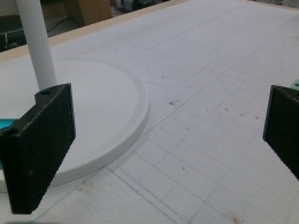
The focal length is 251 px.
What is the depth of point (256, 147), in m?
0.220
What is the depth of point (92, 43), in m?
0.424
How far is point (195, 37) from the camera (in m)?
0.441
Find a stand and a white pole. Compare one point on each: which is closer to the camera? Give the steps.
Stand: pixel (91, 104), depth ≈ 26.0 cm
White pole: pixel (30, 12), depth ≈ 21.3 cm
Depths: 21.3 < 26.0
Closer to the camera: white pole
